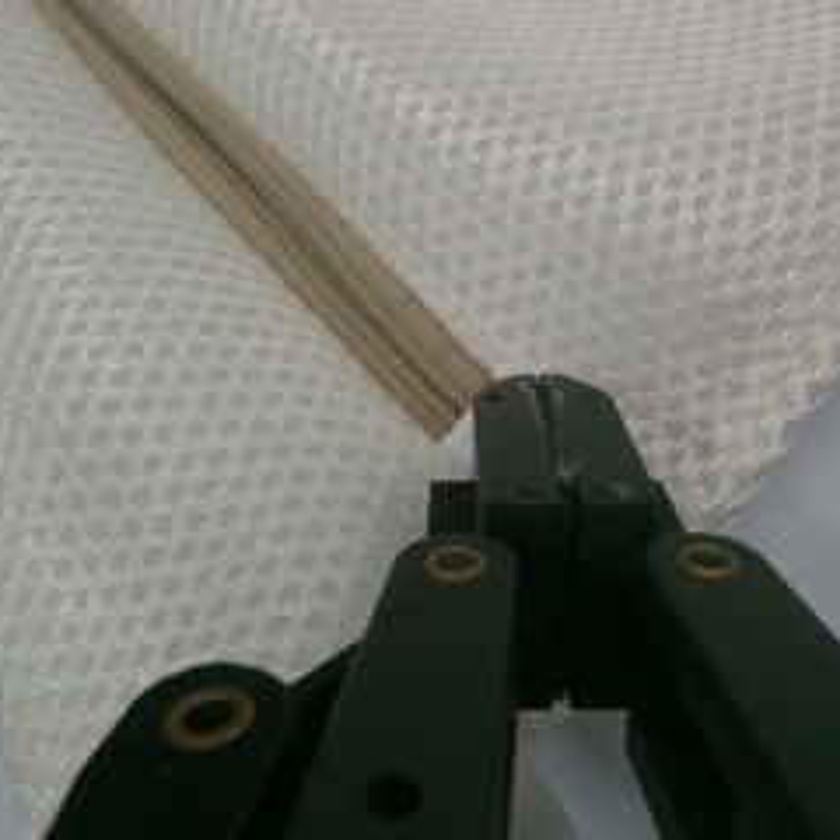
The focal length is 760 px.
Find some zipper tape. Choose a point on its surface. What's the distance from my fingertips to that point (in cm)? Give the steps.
Where the fingertips would meet: at (552, 463), depth ≈ 11.2 cm
Zipper tape: at (281, 218), depth ≈ 12.8 cm
Forward = object depth − fingertip depth = 12.8 − 11.2 = 1.6 cm
Right of the fingertips ≈ -4.4 cm
Down from the fingertips ≈ -4.0 cm
Total distance = √(forward² + right² + down²) = √(1.6² + (-4.4)² + (-4.0)²) = 6.2 cm
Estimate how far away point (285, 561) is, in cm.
9.4
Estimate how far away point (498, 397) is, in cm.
9.4
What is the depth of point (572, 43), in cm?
13.1
